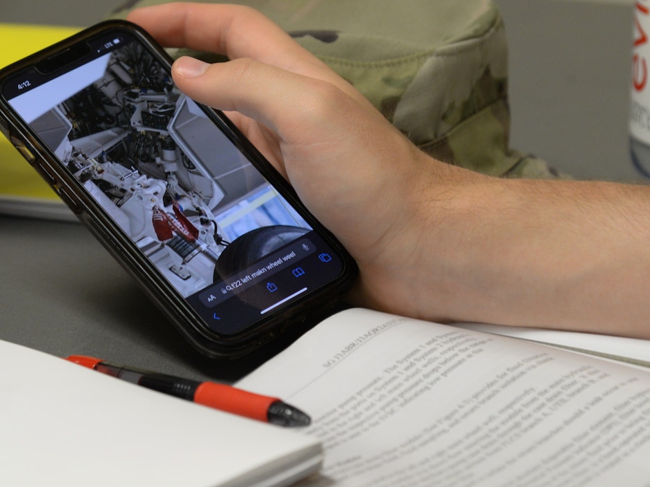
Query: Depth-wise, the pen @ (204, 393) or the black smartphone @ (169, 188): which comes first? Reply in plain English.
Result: The pen, I think.
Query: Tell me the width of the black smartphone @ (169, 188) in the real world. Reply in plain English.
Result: I'd put it at 75 millimeters.
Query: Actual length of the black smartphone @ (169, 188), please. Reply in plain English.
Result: Roughly 161 millimeters.
